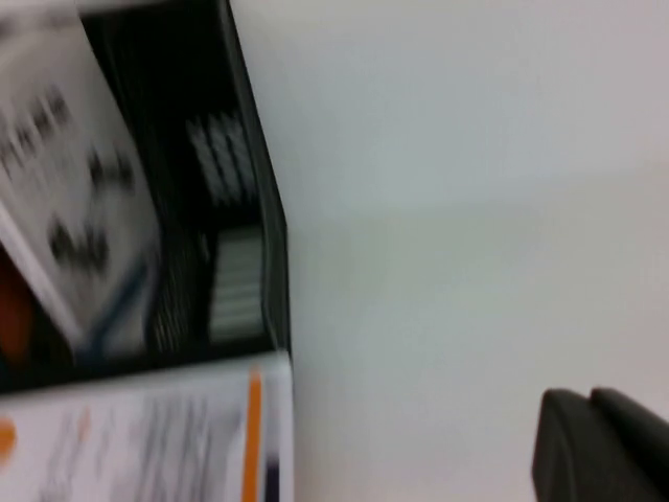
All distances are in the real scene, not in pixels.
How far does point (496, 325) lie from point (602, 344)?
0.08 meters

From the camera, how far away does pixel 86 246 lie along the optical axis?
1.614ft

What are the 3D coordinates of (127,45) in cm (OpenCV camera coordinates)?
(-17.4, -18.6, 54.3)

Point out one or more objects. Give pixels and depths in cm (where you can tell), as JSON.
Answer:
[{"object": "stand", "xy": [251, 136]}, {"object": "flat book", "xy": [136, 439], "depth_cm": 40.2}]

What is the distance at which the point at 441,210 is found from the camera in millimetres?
644

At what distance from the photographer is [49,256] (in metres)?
0.45

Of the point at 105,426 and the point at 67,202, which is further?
the point at 67,202

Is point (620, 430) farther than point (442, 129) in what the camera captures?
No

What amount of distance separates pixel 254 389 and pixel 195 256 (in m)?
0.22

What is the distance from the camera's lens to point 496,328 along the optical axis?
1.673 ft

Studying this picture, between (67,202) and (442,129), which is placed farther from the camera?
(442,129)

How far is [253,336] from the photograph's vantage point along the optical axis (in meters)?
0.44

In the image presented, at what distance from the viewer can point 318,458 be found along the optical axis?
44.3 centimetres

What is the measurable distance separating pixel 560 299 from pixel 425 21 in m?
0.26

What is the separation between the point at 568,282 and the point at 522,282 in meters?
0.04

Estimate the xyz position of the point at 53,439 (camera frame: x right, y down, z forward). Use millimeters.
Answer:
(-180, 113, 413)

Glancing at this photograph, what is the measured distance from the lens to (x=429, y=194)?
0.66m

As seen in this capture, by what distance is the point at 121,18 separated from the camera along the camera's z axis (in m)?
0.53
